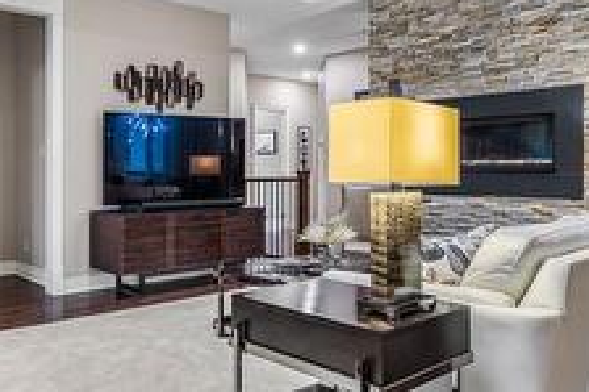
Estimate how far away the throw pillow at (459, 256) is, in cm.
256.2
